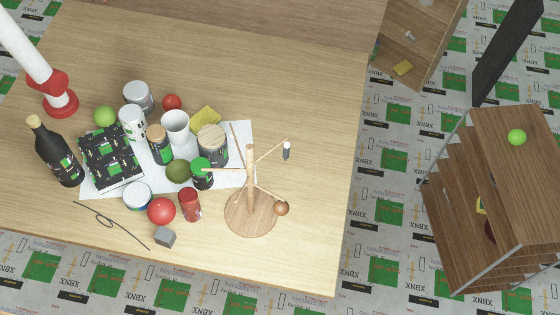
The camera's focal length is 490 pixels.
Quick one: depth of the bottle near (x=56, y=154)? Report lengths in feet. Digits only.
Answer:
4.2
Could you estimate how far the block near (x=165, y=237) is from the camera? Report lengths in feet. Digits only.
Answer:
4.4
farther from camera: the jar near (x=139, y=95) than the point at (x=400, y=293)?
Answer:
No
